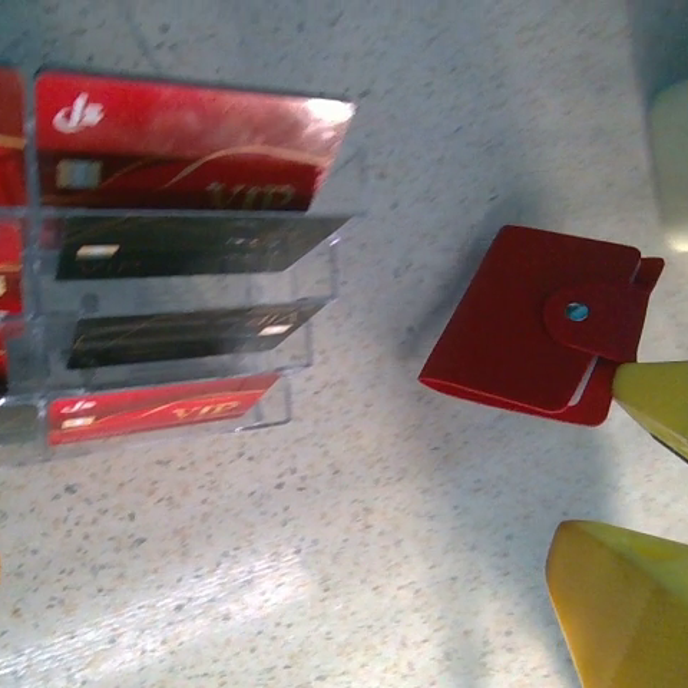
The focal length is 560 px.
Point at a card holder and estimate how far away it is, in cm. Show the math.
Position in the image: (521, 323)
Opposite edges: (462, 297), (636, 350)
Apparent size = √((636 − 462)² + (350 − 297)²) = 182 px
Real size ≈ 8.2 cm
Depth = focal length × real size / apparent size = 560 × 8.2 / 182 = 25.2 cm
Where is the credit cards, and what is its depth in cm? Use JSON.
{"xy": [182, 129], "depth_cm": 14.7}
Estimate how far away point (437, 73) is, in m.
0.316
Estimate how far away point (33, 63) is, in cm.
22.8
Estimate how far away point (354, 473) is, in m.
0.289
